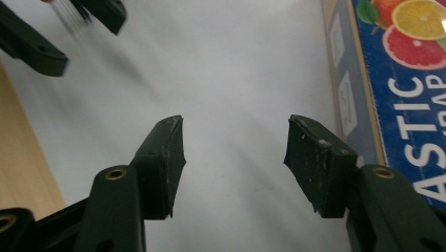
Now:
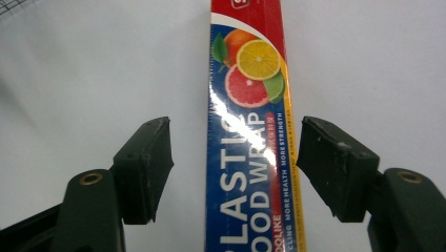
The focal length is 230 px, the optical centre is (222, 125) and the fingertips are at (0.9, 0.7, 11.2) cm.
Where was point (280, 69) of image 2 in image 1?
out of view
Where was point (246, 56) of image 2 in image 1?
[405, 16]
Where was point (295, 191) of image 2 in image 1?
out of view
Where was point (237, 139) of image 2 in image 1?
[417, 104]
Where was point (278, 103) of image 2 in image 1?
out of view
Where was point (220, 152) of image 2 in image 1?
[396, 120]
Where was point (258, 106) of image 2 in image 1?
[437, 68]
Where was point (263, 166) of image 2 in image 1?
out of view
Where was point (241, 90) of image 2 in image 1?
[408, 52]
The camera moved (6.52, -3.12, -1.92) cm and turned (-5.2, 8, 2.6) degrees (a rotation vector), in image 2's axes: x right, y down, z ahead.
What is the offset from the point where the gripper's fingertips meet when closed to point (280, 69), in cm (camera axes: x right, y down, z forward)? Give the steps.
Match in image 1: out of view, so can't triangulate
Depth ≈ 14.9 cm
Right of the camera = (x - centre x) * depth / focal length = (280 - 222) * 14.9 / 230 = 3.8 cm
Down from the camera = (y - centre y) * depth / focal length = (69 - 125) * 14.9 / 230 = -3.6 cm
Offset = (right, down, depth) - fingertips = (3.8, -3.6, 14.9) - (0.9, 0.7, 11.2) = (2.9, -4.3, 3.7) cm
Between the fingers? no
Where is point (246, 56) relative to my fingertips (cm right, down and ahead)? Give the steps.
Match in image 1: (405, 16)
Lens distortion: small
Without the rotation = (405, 16) rotated by (5.2, -8, -2.6) degrees = (359, -6)
Parallax in x = 359 - 246 = 113 px
Pixels from centre = 359 - 222 = 137 px
Depth = (focal length * move right - pixels from centre * move ahead) / parallax = (230 * 6.52 - 137 * (-1.92)) / 113 = (1499.6 - (-263.04)) / 113 = 1762.64 / 113 = 15.6 cm
Right of the camera = (x - centre x) * depth / focal length = (246 - 222) * 15.6 / 230 = 1.6 cm
Down from the camera = (y - centre y) * depth / focal length = (56 - 125) * 15.6 / 230 = -4.7 cm
Offset = (right, down, depth) - fingertips = (1.6, -4.7, 15.6) - (0.9, 0.7, 11.2) = (0.7, -5.4, 4.4) cm
Between the fingers? no
